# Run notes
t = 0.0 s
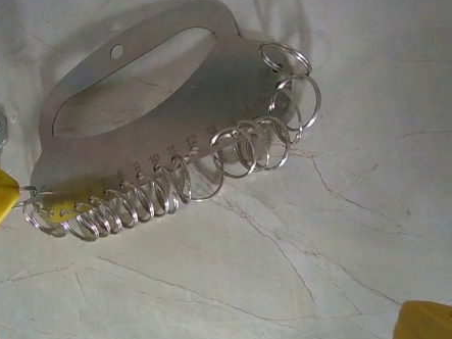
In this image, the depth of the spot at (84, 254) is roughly 0.21 m.
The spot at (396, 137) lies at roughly 0.15 m from the camera.
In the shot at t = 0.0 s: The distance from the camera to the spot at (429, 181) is 0.15 m.
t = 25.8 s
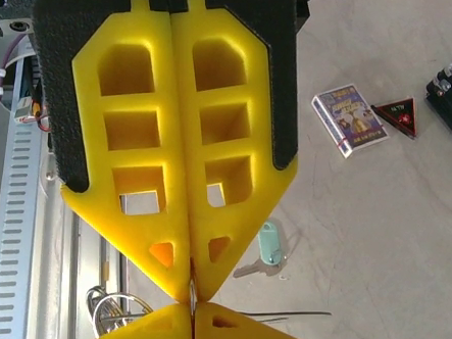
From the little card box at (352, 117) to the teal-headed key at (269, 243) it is 0.20 m.
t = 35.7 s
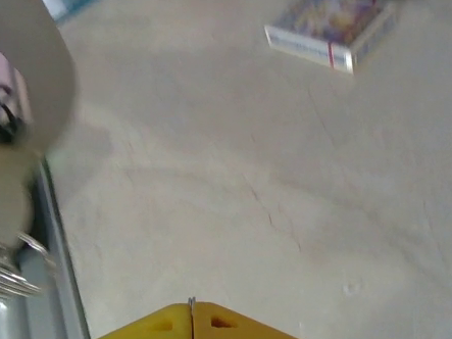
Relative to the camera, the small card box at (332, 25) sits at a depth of 0.34 m.
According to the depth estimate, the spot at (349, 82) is 0.32 m from the camera.
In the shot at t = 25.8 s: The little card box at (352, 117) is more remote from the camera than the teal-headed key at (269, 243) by 0.07 m.
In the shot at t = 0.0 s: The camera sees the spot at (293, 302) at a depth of 0.16 m.
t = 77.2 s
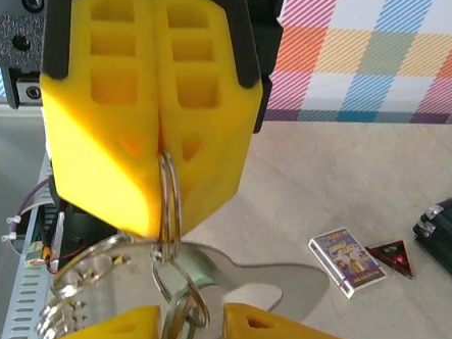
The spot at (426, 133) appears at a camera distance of 0.83 m.
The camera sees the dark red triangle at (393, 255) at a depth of 0.57 m.
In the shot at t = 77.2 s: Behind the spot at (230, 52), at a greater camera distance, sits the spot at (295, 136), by 0.66 m.
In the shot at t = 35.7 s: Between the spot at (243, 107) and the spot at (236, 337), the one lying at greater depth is the spot at (243, 107).
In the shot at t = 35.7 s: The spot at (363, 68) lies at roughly 0.32 m from the camera.
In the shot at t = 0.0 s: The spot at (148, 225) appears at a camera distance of 0.20 m.
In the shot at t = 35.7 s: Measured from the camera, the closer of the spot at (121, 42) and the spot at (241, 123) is the spot at (241, 123).
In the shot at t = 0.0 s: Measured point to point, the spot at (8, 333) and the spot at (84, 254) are 0.08 m apart.
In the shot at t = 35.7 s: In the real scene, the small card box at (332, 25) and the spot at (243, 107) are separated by 0.10 m, point to point.
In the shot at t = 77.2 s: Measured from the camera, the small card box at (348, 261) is 0.53 m away.
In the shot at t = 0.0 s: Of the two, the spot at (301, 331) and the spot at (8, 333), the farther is the spot at (8, 333).
